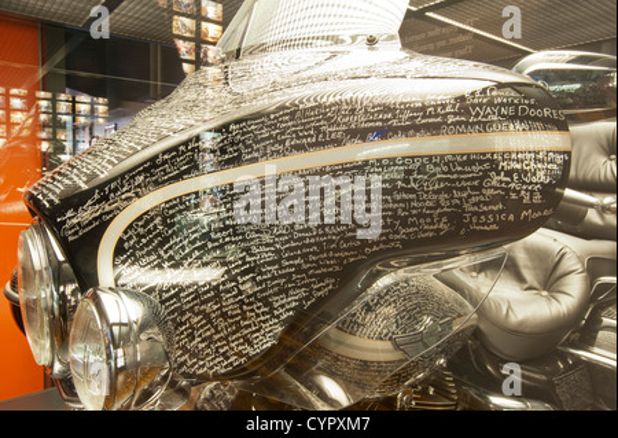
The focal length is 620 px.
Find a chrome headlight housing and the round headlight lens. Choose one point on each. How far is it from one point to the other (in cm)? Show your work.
Chrome headlight housing: pixel (46, 298), depth: about 77.6 cm
Round headlight lens: pixel (35, 294), depth: about 79.8 cm
Gap across the image: about 2.3 cm
Depth gap = 79.8 - 77.6 = 2.2 cm
Total distance = sqrt(gap across the image^2 + depth gap^2) = sqrt(2.3^2 + 2.2^2) = 3.2 cm
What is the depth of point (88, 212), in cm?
72.7
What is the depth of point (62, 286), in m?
0.768
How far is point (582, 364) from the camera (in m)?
0.664
